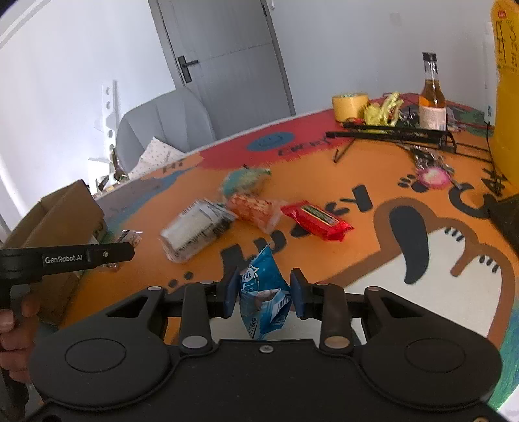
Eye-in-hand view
- Tell me the width of the red-orange packet near (x=316, y=220) in the real world. [metres] Reply in plain English.
- From the image, the width of the red-orange packet near (x=316, y=220) is estimated at 0.024m.
- Which is the far one, the red-orange packet near (x=316, y=220) or the blue snack bag near (x=265, y=299)? Reply in plain English.
- Between the red-orange packet near (x=316, y=220) and the blue snack bag near (x=265, y=299), the more distant from the lens is the red-orange packet.
- Nearer to camera: the yellow tape roll near (x=348, y=106), or the cardboard box near (x=65, y=217)? Reply in plain English.
- Looking at the yellow tape roll near (x=348, y=106) and the cardboard box near (x=65, y=217), the camera sits closer to the cardboard box.
